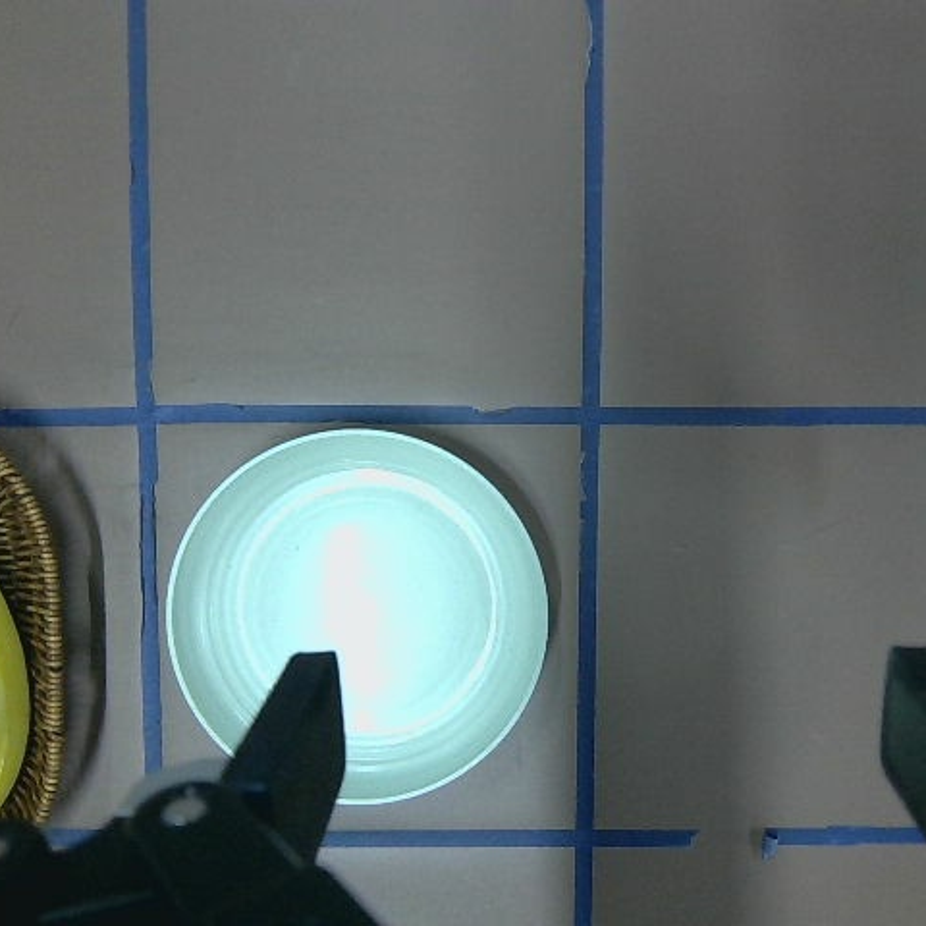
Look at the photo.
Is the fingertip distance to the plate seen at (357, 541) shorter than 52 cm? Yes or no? Yes.
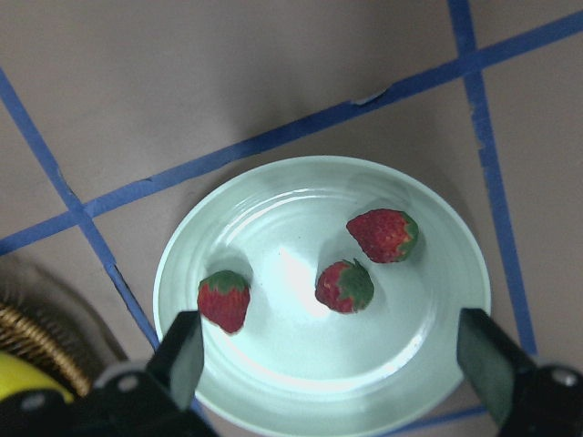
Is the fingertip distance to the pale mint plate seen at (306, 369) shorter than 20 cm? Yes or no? Yes.
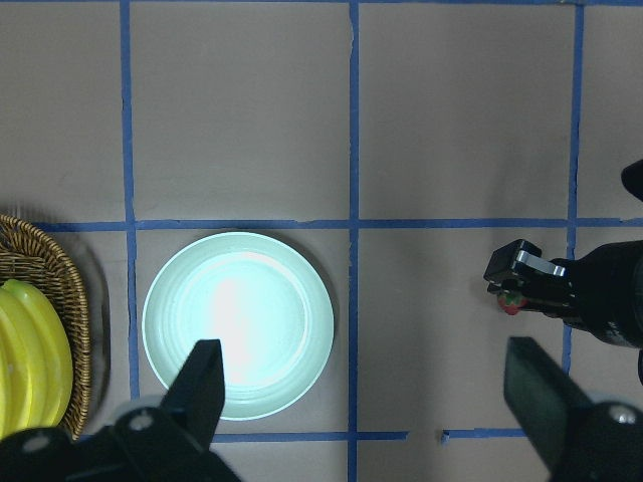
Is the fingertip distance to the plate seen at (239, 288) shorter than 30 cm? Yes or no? No.
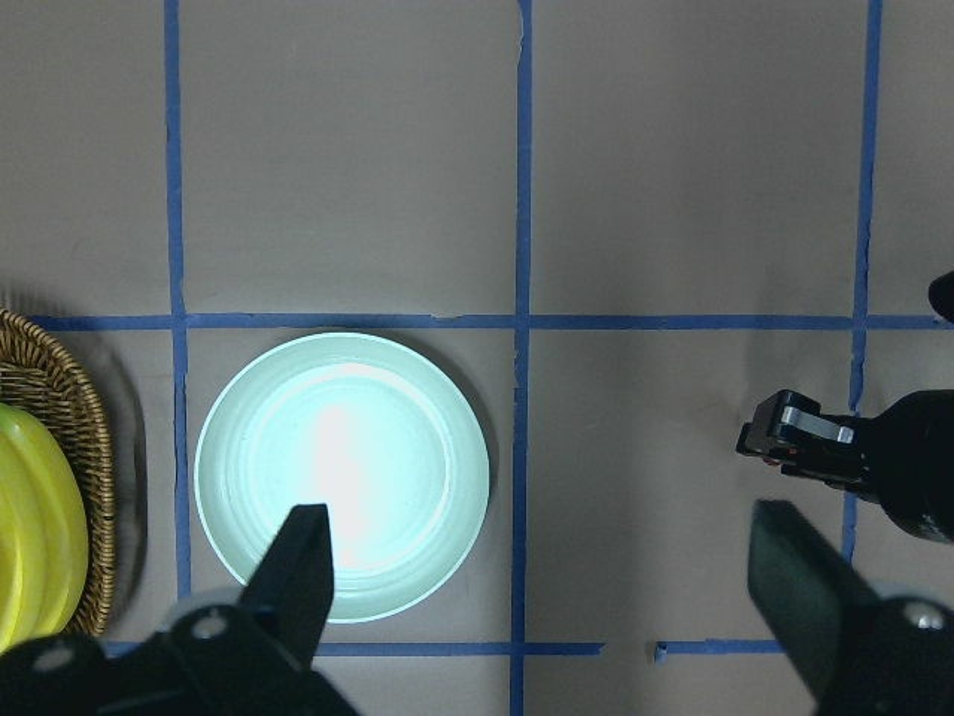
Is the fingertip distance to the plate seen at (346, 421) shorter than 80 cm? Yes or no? Yes.
